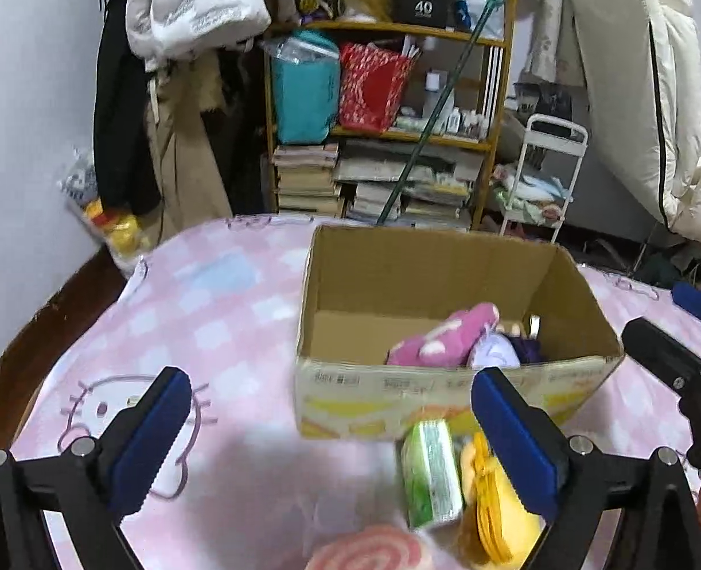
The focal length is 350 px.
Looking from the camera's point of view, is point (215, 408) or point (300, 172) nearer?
point (215, 408)

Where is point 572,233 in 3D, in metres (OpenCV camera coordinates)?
(0.986, -0.216, 1.332)

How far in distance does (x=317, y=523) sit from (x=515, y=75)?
1.349m

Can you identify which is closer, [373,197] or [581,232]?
[373,197]

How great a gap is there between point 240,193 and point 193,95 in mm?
376

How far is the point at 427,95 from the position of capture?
0.944 m

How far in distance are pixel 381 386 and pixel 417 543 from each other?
0.104 m

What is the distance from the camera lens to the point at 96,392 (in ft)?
0.912

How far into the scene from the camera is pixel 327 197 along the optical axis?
1.099 m

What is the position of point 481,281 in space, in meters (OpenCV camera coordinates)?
(0.130, -0.003, 0.336)

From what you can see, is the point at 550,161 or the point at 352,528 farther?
the point at 550,161

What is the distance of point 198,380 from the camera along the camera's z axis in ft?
0.984

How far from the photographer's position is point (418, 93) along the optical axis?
3.256 ft

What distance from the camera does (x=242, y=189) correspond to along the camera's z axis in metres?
1.118

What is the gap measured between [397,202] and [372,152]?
18.2cm

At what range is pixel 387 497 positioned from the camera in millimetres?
234

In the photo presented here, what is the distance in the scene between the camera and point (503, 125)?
96.0 centimetres
